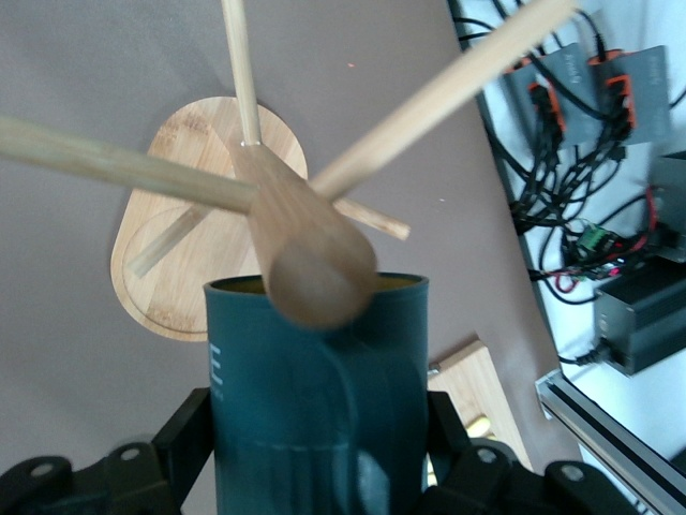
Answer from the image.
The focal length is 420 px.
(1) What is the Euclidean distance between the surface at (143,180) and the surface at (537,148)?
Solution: 36.8 cm
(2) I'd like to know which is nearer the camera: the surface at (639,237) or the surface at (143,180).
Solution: the surface at (143,180)
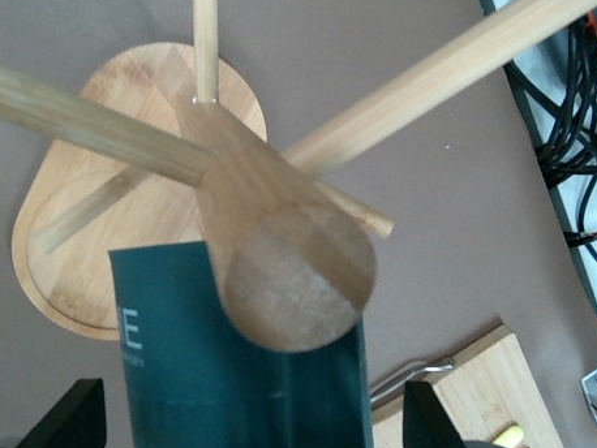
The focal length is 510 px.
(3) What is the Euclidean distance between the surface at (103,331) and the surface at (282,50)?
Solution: 24.2 cm
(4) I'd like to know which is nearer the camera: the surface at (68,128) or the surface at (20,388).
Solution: the surface at (68,128)
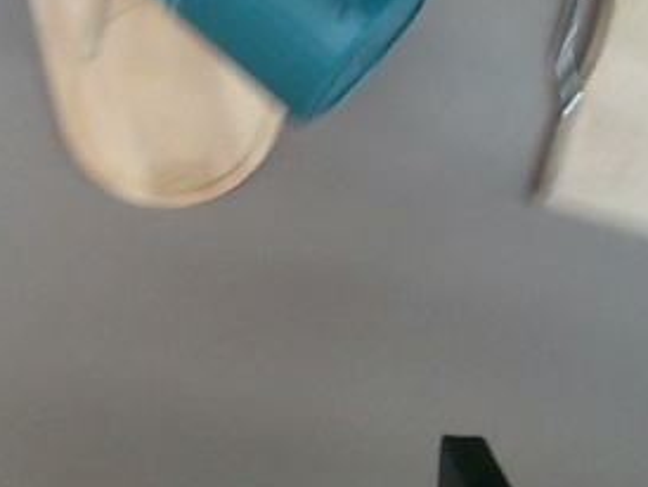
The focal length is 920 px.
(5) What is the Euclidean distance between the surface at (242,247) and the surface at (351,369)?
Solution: 11.5 cm
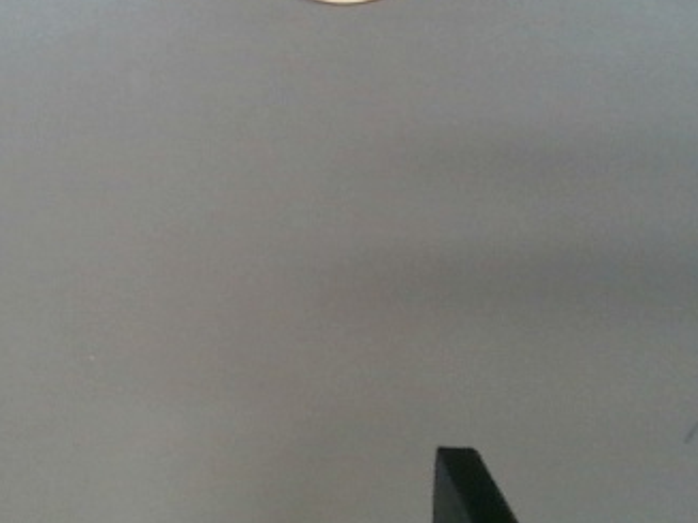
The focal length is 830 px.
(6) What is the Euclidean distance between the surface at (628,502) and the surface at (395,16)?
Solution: 41.6 cm
